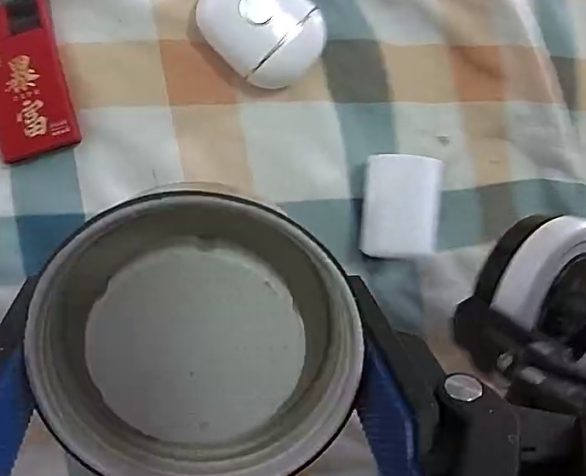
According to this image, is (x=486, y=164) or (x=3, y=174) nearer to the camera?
(x=3, y=174)

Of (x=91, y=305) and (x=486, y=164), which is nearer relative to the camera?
(x=91, y=305)

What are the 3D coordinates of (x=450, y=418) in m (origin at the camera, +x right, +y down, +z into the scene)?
(0.026, 0.030, 0.080)

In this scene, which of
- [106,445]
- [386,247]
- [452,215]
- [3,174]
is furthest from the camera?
[452,215]

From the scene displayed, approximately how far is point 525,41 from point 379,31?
89mm

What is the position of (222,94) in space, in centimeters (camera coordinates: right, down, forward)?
(-3.0, -6.1, 21.7)

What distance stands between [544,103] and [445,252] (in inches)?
4.01

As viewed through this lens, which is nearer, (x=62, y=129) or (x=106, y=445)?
(x=106, y=445)

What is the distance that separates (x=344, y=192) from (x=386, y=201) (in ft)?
0.068

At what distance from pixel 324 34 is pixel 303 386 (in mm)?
165

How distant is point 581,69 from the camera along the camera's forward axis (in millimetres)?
267

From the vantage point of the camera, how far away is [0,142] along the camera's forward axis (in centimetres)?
18.5

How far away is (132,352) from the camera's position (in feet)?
0.312

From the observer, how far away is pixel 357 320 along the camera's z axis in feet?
0.333

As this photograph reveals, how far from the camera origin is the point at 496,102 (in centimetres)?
25.7

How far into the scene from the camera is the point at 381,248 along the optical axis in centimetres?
22.9

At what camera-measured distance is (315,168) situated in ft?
0.761

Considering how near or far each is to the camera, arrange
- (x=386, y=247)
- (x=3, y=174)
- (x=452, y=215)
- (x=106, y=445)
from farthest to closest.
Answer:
(x=452, y=215)
(x=386, y=247)
(x=3, y=174)
(x=106, y=445)

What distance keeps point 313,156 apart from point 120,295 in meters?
0.150

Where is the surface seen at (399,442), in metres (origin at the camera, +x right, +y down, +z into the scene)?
(0.019, 0.034, 0.083)

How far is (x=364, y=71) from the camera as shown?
0.236 metres

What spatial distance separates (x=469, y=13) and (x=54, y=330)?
9.60 inches

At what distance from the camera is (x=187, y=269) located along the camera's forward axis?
98 mm
